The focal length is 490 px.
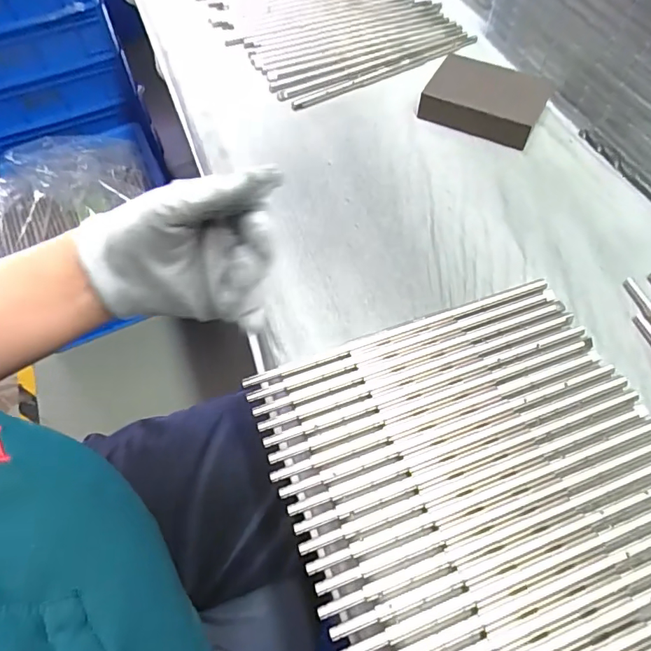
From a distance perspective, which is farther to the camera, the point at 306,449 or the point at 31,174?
the point at 31,174

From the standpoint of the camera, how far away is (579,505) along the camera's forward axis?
0.260 meters

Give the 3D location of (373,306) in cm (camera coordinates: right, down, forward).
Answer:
(3.2, -1.3, 33.1)

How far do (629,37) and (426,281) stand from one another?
0.769ft

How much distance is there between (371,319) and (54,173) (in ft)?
3.031

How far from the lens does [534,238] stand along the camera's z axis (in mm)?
358

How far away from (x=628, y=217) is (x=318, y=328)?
0.824 feet

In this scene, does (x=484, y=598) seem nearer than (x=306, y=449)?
Yes

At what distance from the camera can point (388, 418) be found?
0.286 m

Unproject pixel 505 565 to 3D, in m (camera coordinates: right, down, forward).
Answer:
(0.090, 0.120, 0.245)

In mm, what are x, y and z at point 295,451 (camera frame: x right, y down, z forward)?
(-17, 72, 279)

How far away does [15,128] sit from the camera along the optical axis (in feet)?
3.535

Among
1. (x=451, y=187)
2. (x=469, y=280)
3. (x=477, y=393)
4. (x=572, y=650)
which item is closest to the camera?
(x=572, y=650)

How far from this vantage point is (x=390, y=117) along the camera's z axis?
437 millimetres

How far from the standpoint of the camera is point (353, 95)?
456 mm

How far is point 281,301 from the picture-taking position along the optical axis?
334 mm

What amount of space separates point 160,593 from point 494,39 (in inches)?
21.44

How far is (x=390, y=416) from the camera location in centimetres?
28.7

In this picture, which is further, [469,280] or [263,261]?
[469,280]

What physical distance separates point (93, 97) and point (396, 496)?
118.0 cm

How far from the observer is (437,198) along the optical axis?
0.384 m

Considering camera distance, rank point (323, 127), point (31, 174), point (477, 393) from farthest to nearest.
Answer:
point (31, 174)
point (323, 127)
point (477, 393)

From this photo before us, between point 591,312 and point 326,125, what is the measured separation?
27.0 cm
